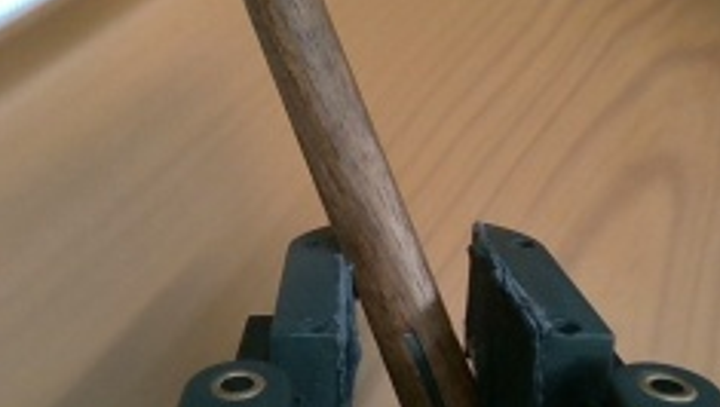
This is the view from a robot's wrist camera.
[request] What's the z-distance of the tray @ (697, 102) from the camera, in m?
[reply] Along the camera's viewing axis, the tray @ (697, 102) is 0.225 metres out.
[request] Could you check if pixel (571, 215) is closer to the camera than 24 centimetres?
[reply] yes
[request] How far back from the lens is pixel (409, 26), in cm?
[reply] Pixel (409, 26) lies at roughly 19.3 centimetres from the camera.
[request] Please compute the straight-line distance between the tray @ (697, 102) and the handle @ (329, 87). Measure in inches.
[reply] Measured point to point, the tray @ (697, 102) and the handle @ (329, 87) are 7.1 inches apart.
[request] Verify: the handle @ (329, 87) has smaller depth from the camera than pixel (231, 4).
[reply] yes
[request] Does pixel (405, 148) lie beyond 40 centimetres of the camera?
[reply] no
